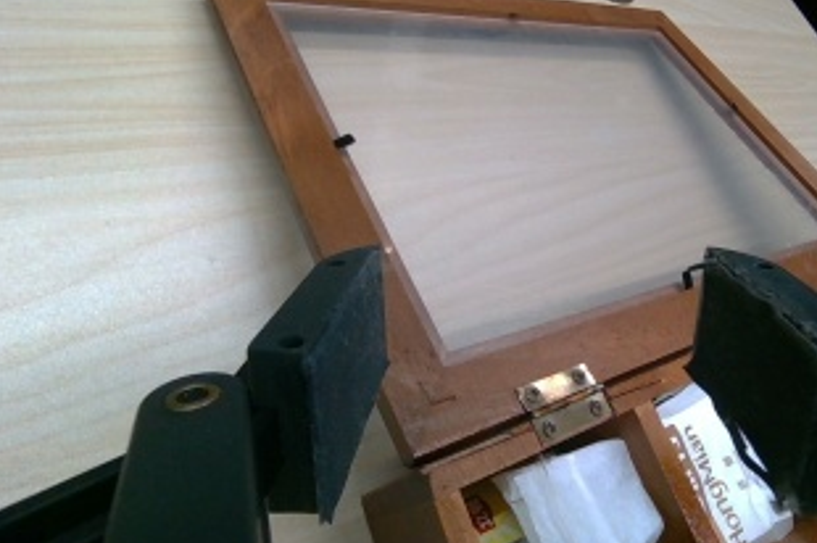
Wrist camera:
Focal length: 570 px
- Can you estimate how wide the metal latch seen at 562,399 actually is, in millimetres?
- 15 millimetres.
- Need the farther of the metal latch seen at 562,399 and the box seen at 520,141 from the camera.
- The box.
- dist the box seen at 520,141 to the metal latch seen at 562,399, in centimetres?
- 14.5 centimetres.
